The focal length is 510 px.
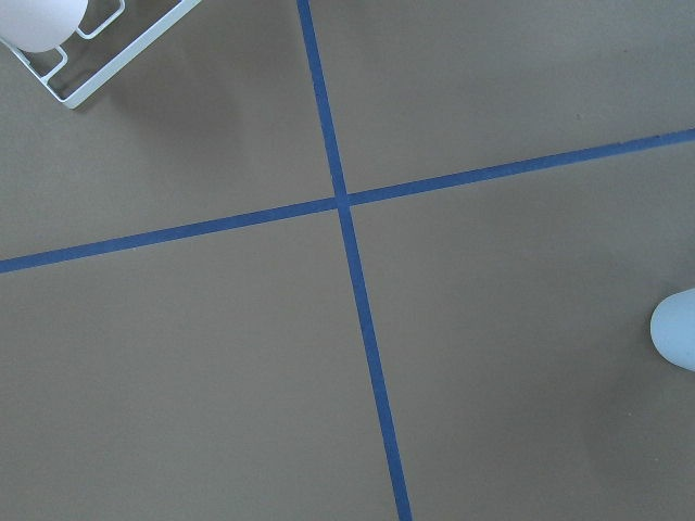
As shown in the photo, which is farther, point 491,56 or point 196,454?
point 491,56

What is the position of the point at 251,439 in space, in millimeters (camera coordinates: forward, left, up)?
(389, 74, -135)

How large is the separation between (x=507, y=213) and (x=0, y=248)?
16.10 inches

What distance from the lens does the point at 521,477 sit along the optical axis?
0.387 m

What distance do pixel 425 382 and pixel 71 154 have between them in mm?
340

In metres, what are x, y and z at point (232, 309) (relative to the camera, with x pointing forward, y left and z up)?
(0.400, 0.091, -0.037)

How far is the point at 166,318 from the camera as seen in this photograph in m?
0.399

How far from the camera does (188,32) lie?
1.390 feet

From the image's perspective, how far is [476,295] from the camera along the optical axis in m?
0.401

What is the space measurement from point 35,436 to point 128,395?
7.8 cm

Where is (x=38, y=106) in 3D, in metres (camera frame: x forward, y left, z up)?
(0.417, 0.256, 0.130)

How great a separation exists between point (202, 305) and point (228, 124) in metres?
0.150

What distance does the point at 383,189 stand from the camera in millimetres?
409

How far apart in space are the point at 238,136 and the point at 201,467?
263 mm

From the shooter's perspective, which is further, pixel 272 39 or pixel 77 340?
pixel 272 39

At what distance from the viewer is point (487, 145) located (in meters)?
0.414

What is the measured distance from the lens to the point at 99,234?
0.406 metres

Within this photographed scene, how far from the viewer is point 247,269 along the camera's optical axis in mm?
403

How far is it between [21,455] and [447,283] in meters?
0.358

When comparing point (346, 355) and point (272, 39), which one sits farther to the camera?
point (272, 39)

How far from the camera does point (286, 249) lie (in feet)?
1.328
